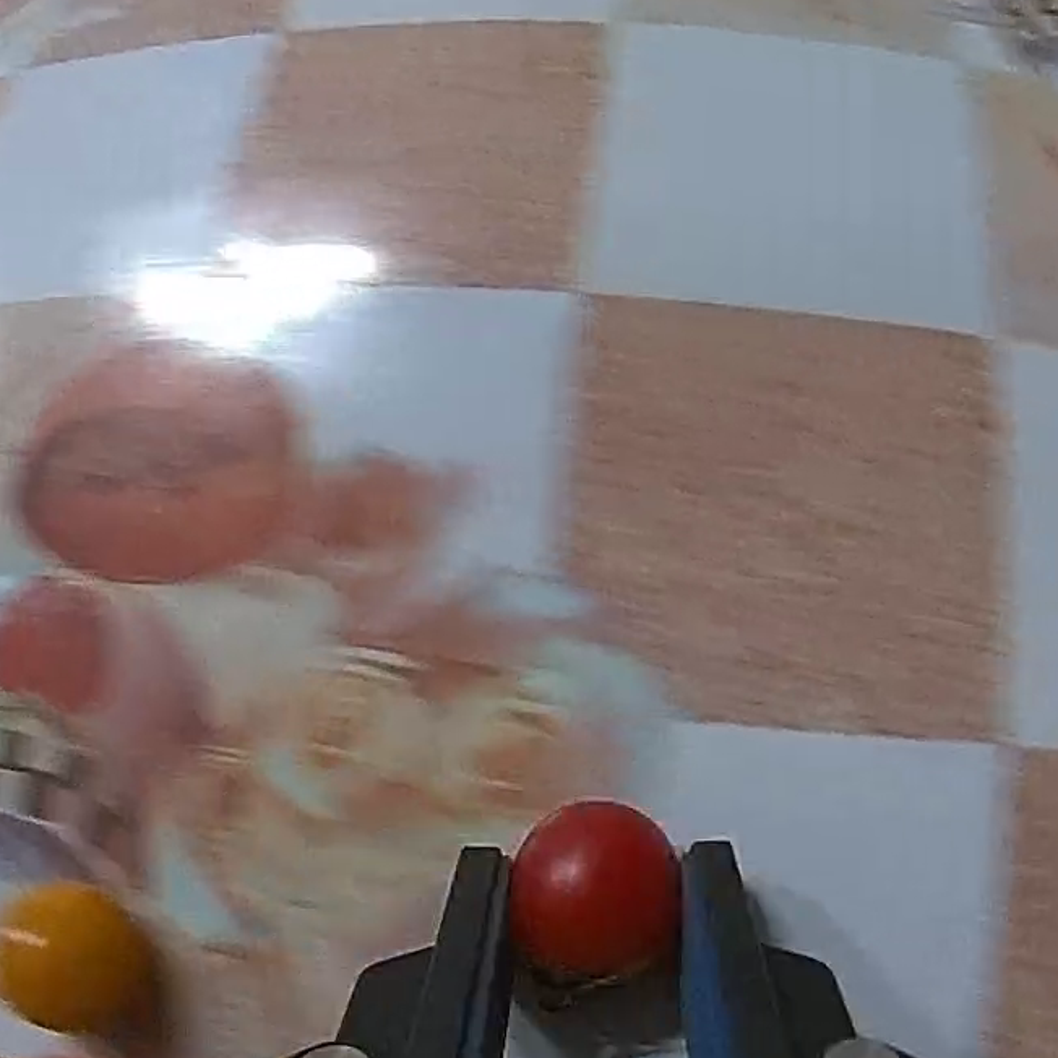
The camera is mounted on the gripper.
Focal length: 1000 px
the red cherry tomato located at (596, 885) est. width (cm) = 2.0
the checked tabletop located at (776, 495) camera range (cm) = 14.0
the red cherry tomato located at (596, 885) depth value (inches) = 4.4
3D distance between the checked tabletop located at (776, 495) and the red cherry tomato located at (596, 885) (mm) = 61
